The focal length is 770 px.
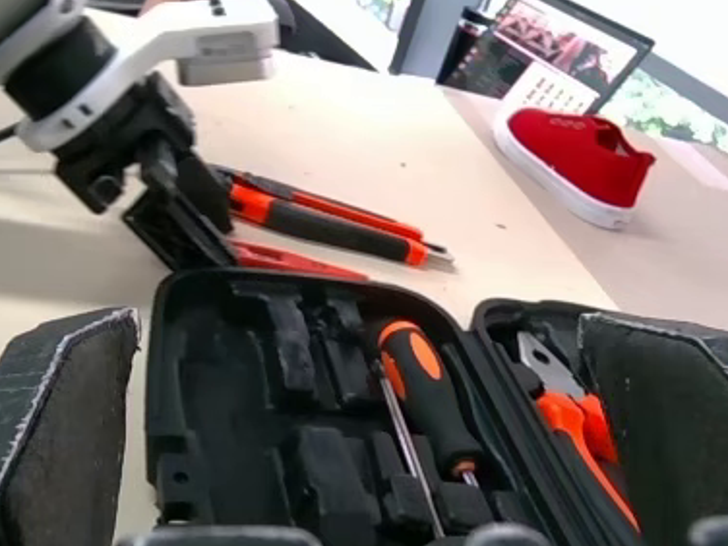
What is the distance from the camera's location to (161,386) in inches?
10.88

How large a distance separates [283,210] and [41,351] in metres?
0.35

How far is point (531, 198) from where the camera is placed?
2.048 ft

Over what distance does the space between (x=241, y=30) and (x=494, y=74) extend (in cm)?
88.7

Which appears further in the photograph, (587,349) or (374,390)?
(374,390)

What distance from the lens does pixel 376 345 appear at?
1.130ft

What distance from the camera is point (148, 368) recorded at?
28.1cm

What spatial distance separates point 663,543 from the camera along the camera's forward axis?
0.276 feet

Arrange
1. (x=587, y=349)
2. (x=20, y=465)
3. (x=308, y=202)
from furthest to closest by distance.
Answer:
(x=308, y=202), (x=587, y=349), (x=20, y=465)

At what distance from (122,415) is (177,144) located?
0.27m

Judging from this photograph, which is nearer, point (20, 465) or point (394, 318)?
point (20, 465)

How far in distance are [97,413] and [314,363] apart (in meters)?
0.25

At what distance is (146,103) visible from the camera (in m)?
0.33

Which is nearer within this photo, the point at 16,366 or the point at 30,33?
the point at 16,366

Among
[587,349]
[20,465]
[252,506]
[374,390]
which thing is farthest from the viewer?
[374,390]

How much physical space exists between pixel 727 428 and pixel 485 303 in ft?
1.02

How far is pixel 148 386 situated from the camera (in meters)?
0.27

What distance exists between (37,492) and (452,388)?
0.27 meters

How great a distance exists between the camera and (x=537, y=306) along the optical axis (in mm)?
396

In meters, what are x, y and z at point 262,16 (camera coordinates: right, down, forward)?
(-0.043, -0.108, 0.324)

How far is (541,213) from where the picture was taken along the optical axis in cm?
59.9

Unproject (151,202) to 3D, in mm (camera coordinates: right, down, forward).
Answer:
(-96, -32, 342)

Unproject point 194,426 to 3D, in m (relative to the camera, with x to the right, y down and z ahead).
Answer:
(-0.062, 0.056, 0.273)
